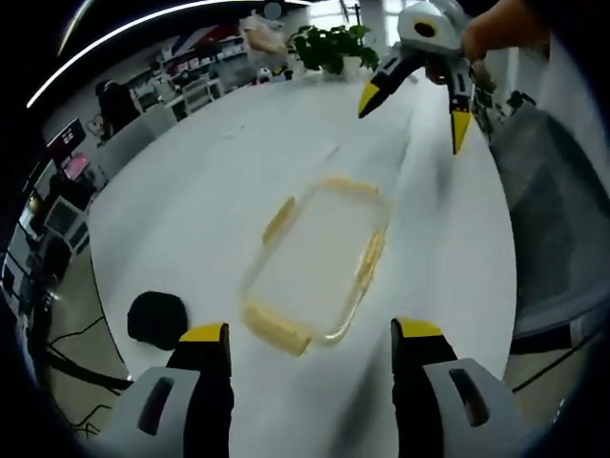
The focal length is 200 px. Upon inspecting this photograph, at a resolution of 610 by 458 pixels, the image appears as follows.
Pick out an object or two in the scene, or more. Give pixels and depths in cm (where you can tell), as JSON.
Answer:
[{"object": "potted plant", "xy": [328, 43]}, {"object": "white table", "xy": [190, 190], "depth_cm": 32.0}, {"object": "clear plastic container", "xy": [320, 257]}]

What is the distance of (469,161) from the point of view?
0.895ft

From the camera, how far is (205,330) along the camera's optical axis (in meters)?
0.086

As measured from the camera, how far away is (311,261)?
0.668 ft

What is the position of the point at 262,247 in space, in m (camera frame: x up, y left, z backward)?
(-0.019, 0.054, -0.222)

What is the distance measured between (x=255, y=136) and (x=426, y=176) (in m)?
0.350

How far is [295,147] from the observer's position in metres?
0.343

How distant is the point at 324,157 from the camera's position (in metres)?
0.310

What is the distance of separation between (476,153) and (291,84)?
0.783 meters

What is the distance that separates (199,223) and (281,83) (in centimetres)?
86.4

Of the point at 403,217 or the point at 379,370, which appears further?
the point at 403,217

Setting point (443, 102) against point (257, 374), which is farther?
point (443, 102)

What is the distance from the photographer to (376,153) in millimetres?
303

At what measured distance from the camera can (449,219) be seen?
0.208m

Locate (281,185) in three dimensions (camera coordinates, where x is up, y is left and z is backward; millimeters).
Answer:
(63, 41, -282)

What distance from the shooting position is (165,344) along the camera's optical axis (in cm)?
14.3

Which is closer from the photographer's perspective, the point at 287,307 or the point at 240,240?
the point at 287,307

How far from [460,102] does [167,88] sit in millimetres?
4247
